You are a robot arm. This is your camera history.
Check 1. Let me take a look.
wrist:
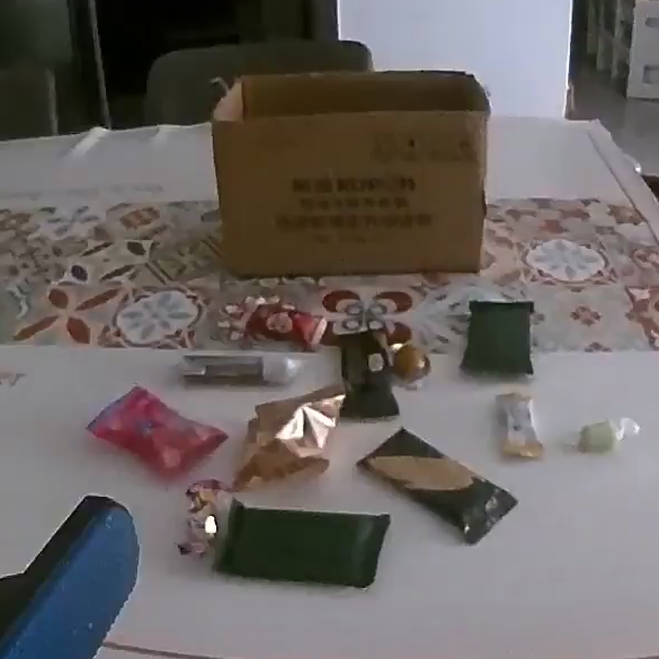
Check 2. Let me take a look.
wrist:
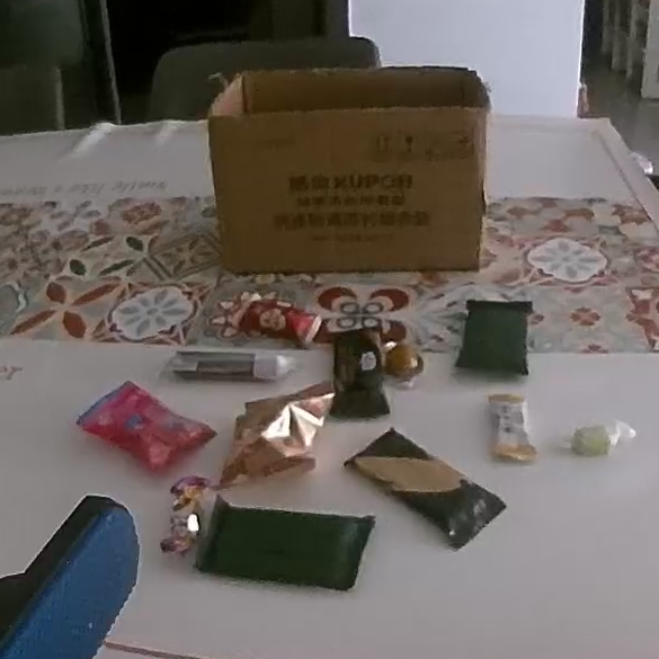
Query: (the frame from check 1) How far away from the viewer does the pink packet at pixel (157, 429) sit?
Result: Depth: 41.7 cm.
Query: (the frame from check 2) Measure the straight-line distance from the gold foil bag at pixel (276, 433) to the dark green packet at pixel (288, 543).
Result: I get 7.0 cm.
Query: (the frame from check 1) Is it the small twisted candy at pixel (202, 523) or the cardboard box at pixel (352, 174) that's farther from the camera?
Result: Looks like the cardboard box.
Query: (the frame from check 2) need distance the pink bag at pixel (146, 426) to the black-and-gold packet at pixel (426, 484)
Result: Around 18.2 cm, point to point.
